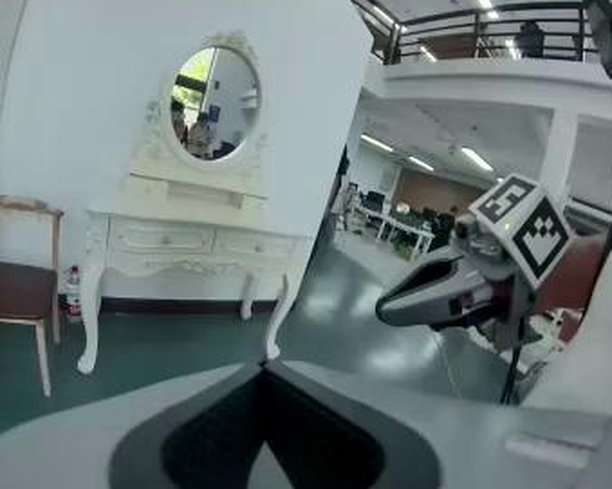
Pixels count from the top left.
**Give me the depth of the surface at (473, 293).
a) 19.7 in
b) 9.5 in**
b

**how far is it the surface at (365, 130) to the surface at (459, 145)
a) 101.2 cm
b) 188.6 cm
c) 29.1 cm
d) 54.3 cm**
b

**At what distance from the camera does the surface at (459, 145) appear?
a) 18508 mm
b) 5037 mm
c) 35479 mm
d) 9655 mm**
b

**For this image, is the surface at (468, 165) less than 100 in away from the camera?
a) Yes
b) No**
b

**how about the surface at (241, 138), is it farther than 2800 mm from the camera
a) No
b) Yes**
a

